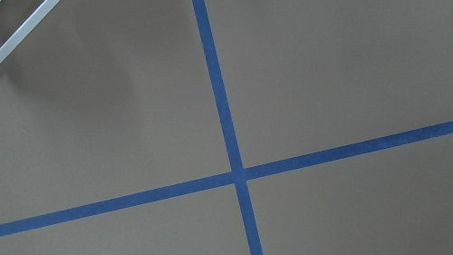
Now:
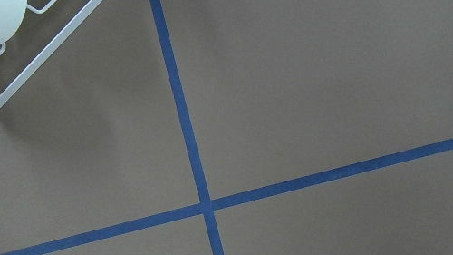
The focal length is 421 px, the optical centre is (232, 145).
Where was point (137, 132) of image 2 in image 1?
[161, 90]
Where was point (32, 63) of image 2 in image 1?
[41, 7]
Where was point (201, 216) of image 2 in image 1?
[232, 186]
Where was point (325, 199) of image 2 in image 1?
[373, 170]
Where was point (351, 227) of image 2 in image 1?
[401, 202]
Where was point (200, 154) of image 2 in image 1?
[233, 117]
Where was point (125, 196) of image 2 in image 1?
[147, 162]
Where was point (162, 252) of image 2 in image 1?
[188, 225]
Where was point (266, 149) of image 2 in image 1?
[308, 112]
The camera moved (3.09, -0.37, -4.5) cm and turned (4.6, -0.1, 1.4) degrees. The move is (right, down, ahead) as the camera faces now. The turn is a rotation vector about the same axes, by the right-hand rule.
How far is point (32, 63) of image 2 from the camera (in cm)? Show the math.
In image 1: (41, 7)
Lens distortion: small
Without the rotation = (41, 7) rotated by (-4.6, 0.1, -1.4) degrees = (43, 48)
Parallax in y = 48 - 63 = -15 px
Pixels from centre = 48 - 145 = -97 px
Depth = (focal length × move down - pixels from centre × move ahead) / parallax = (421 × (-0.37) - (-97) × (-4.5)) / (-15) = (-155.77 - 436.5) / (-15) = -592.27 / (-15) = 39.5 cm
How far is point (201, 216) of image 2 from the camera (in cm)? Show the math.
In image 1: (232, 186)
Lens distortion: small
Without the rotation = (232, 186) rotated by (-4.6, 0.1, -1.4) degrees = (234, 220)
Parallax in x = 234 - 201 = 33 px
Pixels from centre = 234 - 232 = 2 px
Depth = (focal length × move right - pixels from centre × move ahead) / parallax = (421 × 3.09 - 2 × (-4.5)) / 33 = (1300.89 - (-9)) / 33 = 1309.89 / 33 = 39.7 cm
